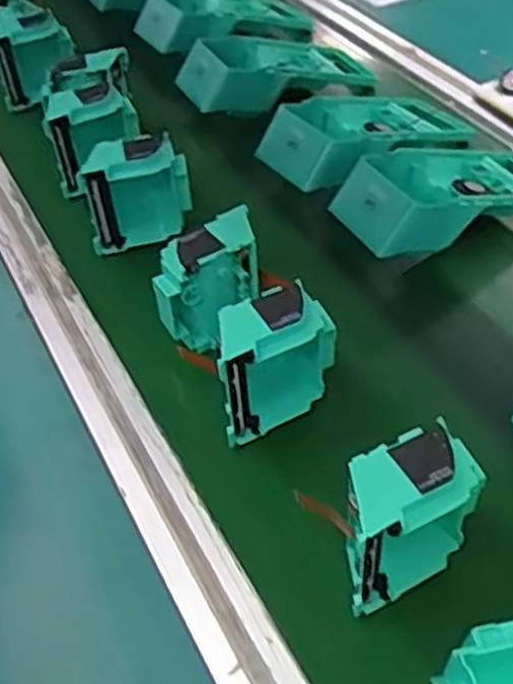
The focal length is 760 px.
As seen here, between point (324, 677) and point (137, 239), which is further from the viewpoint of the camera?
point (137, 239)

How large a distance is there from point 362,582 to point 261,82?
512mm

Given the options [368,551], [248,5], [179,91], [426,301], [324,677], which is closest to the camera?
[368,551]

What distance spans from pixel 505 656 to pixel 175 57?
63.9cm

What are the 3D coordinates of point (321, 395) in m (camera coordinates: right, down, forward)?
(0.041, 0.034, 0.478)

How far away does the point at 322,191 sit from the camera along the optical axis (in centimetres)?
61.5

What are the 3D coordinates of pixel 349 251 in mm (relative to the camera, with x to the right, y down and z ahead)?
(70, -67, 574)

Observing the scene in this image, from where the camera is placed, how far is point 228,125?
2.389 ft

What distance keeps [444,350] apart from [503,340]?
0.047 meters

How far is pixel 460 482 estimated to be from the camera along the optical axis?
1.129 ft

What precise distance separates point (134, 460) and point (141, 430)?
2.2 centimetres

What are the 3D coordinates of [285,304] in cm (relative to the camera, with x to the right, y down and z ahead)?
(1.7, -2.2, 44.6)

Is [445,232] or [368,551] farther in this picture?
[445,232]

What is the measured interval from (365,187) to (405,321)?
0.342ft

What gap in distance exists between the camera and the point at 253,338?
42.2cm

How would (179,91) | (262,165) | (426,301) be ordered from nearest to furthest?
(426,301)
(262,165)
(179,91)

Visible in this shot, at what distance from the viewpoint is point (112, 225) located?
0.599m

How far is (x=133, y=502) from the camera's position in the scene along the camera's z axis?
43.0cm

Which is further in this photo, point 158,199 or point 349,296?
point 158,199

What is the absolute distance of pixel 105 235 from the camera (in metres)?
0.598

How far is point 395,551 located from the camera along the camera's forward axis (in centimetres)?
38.6

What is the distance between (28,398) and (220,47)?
1.461 feet

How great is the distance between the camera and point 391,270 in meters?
0.553
